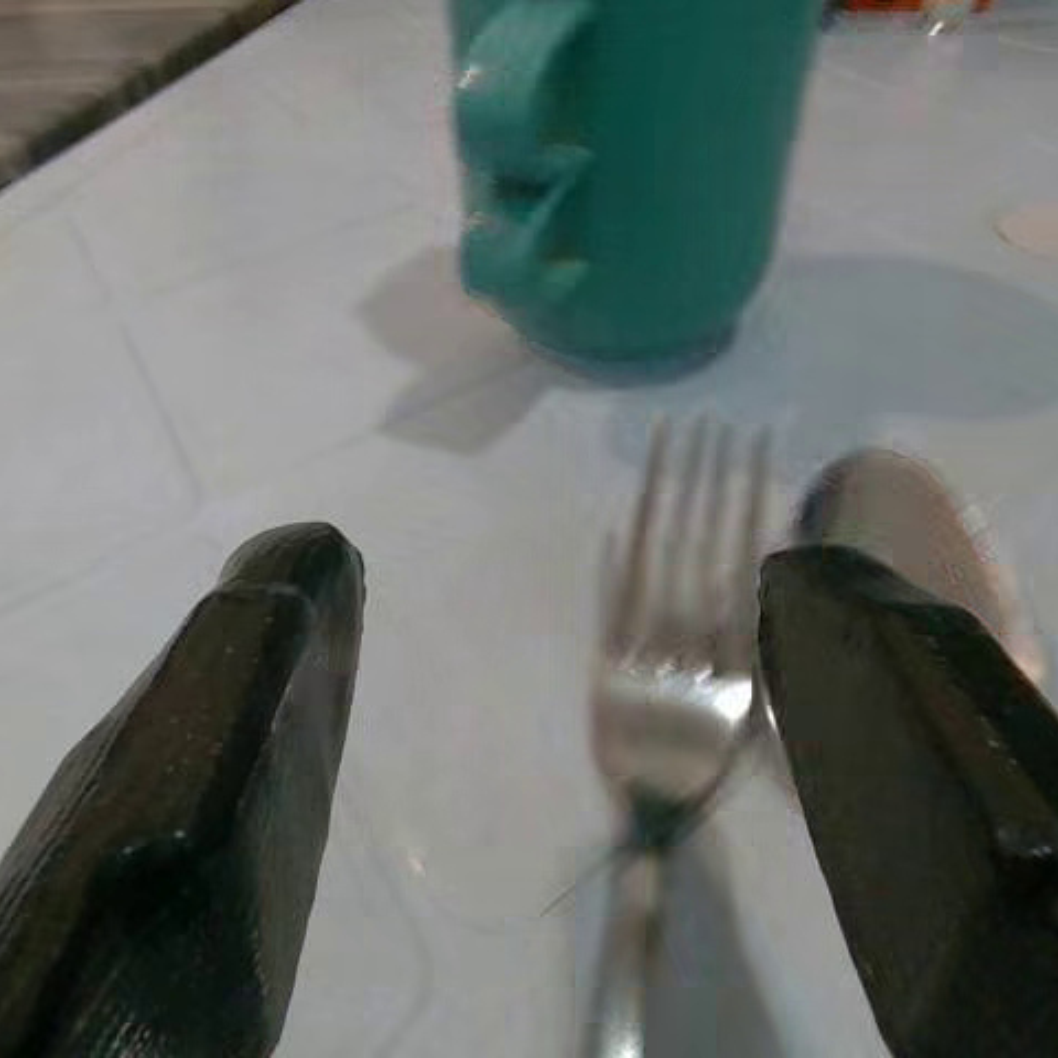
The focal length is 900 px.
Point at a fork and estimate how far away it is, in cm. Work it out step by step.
Position in the image: (677, 704)
Endpoints: (593, 738), (740, 741)
Size in pixels = sqrt((740 - 593)^2 + (741 - 738)^2) = 147 px
Real size ≈ 2.3 cm
Distance from the camera = focal length * real size / size in pixels = 900 * 2.3 / 147 = 14.1 cm
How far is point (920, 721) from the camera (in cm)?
6.7
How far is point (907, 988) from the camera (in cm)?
6.9
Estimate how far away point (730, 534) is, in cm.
17.3
